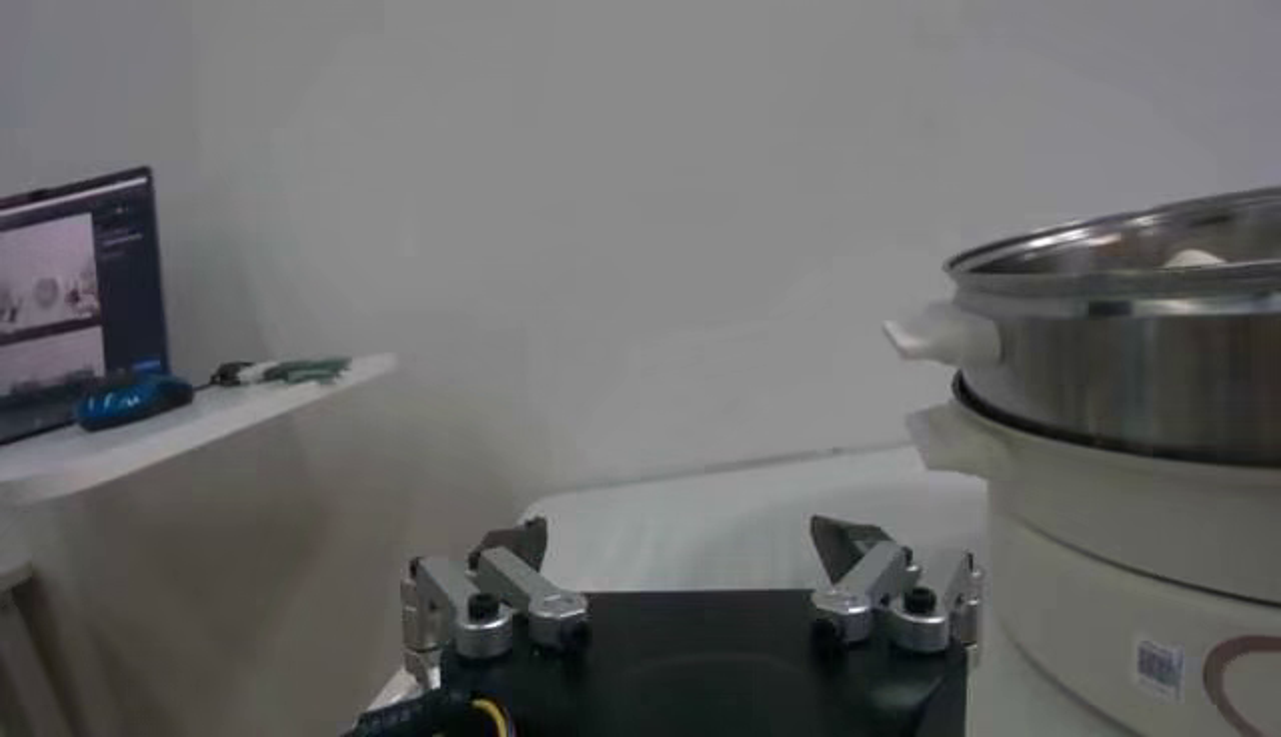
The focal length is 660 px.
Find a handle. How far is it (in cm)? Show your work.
Location: (945, 333)
Edge pixels: (885, 334), (997, 334)
Size in pixels = 997 - 885 = 112 px
Physical size ≈ 5.7 cm
Distance = focal length × physical size / size in pixels = 660 × 5.7 / 112 = 33.6 cm
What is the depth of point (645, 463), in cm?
76.8
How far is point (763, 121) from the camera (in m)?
0.659
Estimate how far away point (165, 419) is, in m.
0.481
